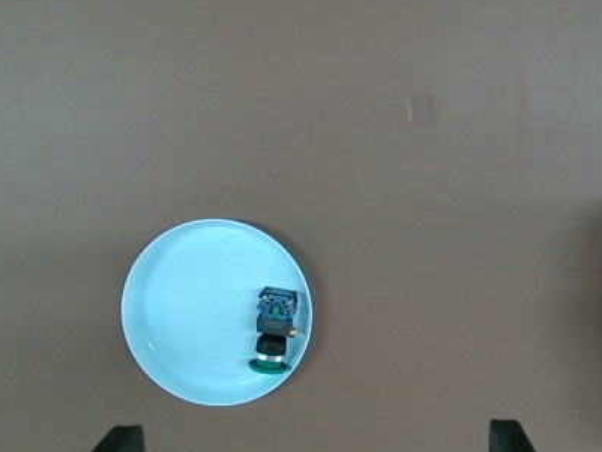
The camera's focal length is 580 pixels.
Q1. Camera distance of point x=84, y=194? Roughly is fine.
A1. 591mm

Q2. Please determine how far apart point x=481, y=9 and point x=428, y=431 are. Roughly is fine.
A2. 417mm

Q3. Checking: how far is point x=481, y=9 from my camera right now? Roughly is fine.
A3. 530mm

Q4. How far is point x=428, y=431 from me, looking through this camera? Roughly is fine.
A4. 580mm

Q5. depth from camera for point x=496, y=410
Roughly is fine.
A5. 571mm

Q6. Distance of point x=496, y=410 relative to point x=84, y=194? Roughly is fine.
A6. 461mm

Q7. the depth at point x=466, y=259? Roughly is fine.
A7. 558mm

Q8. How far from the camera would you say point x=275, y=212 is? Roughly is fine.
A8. 573mm

